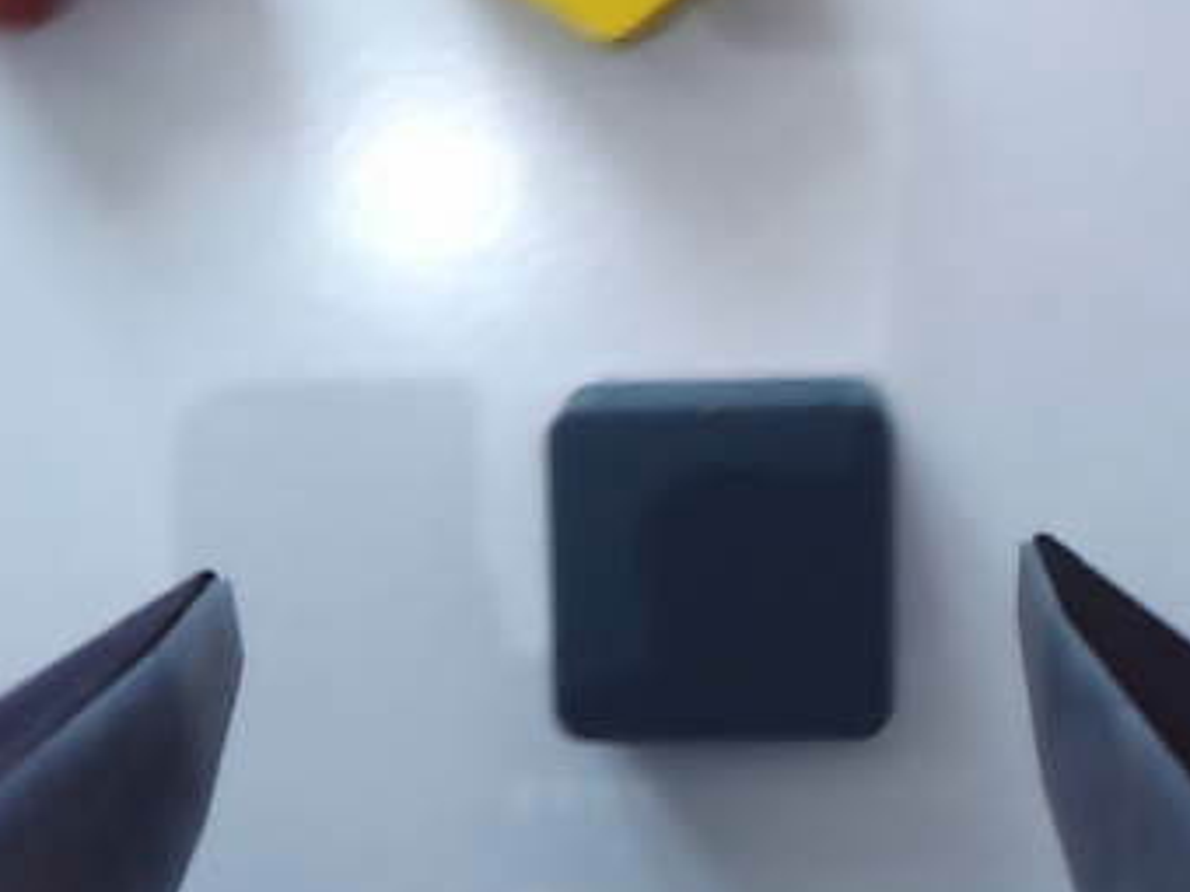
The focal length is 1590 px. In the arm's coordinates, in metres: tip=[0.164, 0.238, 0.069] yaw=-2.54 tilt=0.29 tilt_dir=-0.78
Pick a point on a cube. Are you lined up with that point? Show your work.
Cube: pixel (715, 505)
Where the gripper would land: (633, 556)
Gap right in the image ≈ 0.007 m
Gap up in the image ≈ 0.006 m
Image right, in the arm's axes = (cos(yaw), sin(yaw)) = (cos(-2.54), sin(-2.54)) = (-0.824, -0.566)
Image up, in the arm's axes = (-sin(yaw), cos(yaw)) = (0.566, -0.824)
Move = gap right · image right + gap up · image up = 0.007 · (-0.824, -0.566) + 0.006 · (0.566, -0.824) = (-0.002, -0.009) m
New position = tip + move = (0.164, 0.238) + (-0.002, -0.009) = (0.162, 0.229) m
Length of the move = √((-0.002)² + (-0.009)²) = 0.009 m
Lined up (within 0.02 m)? 0.009 < 0.02, so yes
